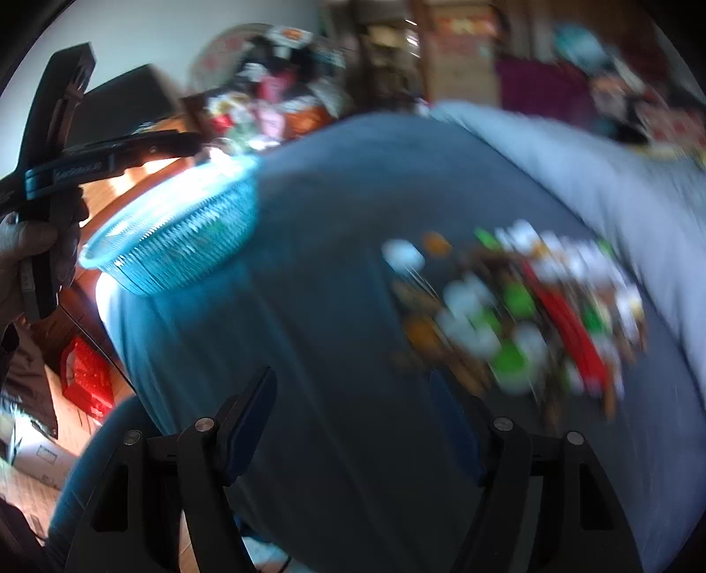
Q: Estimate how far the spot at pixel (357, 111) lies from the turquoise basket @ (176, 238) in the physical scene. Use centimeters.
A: 252.0 cm
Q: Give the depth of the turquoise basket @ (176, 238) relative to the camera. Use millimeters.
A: 263 mm
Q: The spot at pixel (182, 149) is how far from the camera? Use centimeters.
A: 13.8 cm
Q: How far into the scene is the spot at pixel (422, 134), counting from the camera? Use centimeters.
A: 78.8 cm
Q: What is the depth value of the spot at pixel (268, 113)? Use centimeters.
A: 141.9 cm
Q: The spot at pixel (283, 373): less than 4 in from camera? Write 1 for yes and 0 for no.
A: 0
